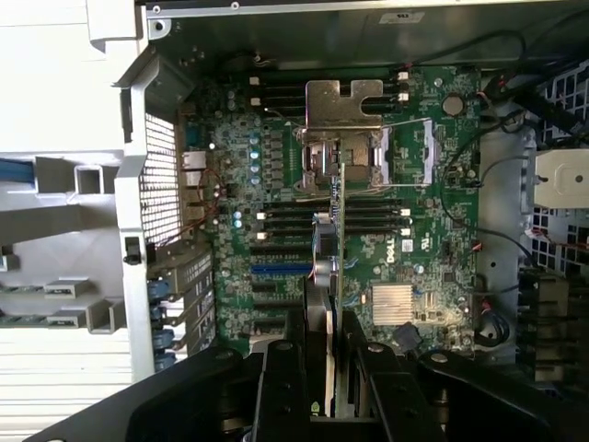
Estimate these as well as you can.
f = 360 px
Prompt: If you measured from the camera, would the spot at pixel column 196, row 339 or the spot at pixel column 326, row 19 be closer?
Response: the spot at pixel column 326, row 19

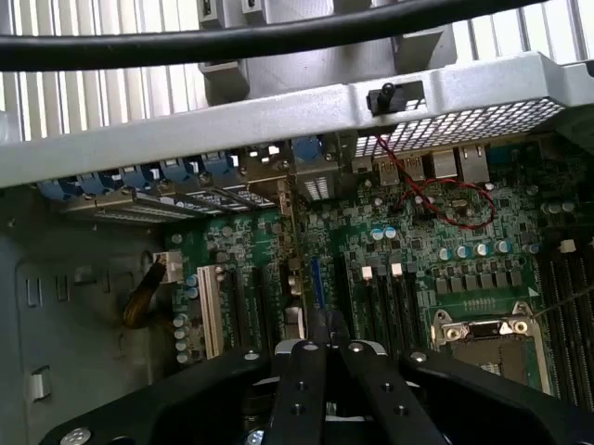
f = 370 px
Prompt: If you measured from the camera, would the spot at pixel column 51, row 309 or the spot at pixel column 286, row 413 be closer?
Response: the spot at pixel column 286, row 413

